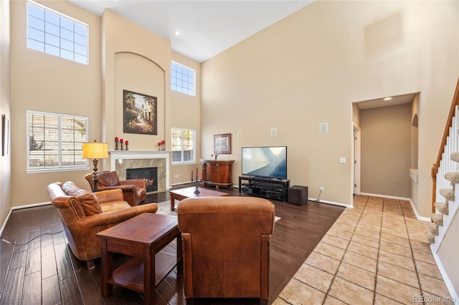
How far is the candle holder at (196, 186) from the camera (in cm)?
370.3
